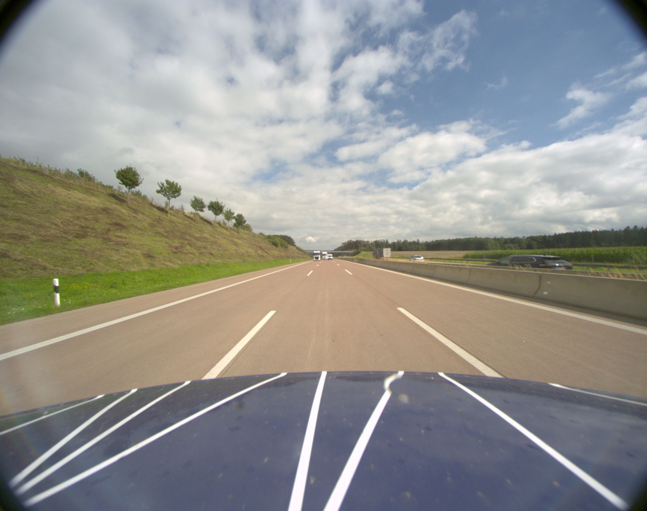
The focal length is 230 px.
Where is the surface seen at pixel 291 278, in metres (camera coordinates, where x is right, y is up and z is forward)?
(-2.50, -1.54, 17.01)

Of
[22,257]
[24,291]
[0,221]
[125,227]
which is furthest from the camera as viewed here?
[125,227]

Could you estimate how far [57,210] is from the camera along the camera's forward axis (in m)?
17.0

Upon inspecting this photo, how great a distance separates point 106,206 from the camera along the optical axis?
23.6 metres

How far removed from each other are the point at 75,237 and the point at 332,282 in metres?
17.5

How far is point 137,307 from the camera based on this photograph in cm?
828

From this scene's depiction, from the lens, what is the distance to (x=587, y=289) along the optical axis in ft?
19.3

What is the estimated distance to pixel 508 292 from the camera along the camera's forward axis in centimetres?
828

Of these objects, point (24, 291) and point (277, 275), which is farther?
point (277, 275)

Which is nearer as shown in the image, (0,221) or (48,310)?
(48,310)

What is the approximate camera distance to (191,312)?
7183 mm

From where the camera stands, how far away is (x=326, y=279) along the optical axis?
608 inches

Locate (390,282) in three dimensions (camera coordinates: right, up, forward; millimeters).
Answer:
(3723, -1404, 12910)

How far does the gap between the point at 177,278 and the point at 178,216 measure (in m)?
26.3

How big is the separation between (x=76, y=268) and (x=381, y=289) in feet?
55.3

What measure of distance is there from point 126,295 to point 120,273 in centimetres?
572

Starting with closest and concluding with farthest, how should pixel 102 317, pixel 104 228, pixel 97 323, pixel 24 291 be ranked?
1. pixel 97 323
2. pixel 102 317
3. pixel 24 291
4. pixel 104 228

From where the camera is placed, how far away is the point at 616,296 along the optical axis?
208 inches

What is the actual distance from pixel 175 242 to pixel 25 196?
1098cm

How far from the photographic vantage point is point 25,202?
15.6 m

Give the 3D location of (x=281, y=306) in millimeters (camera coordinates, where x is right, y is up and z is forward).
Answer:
(-1457, -1631, 7718)

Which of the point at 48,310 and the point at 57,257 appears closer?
the point at 48,310

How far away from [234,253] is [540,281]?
37753 millimetres
